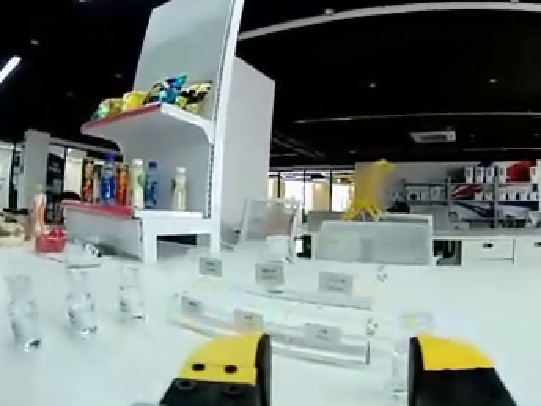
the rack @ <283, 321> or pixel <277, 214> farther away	pixel <277, 214>
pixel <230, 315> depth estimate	0.5 meters
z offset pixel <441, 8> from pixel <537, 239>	0.4 meters
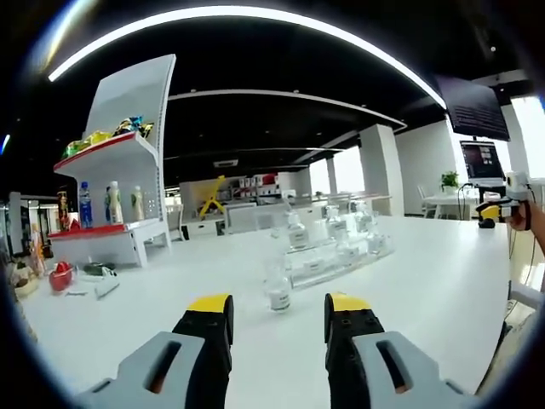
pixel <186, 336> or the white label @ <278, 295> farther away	the white label @ <278, 295>
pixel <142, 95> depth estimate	0.7 meters
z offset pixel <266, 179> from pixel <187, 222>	3.1 meters
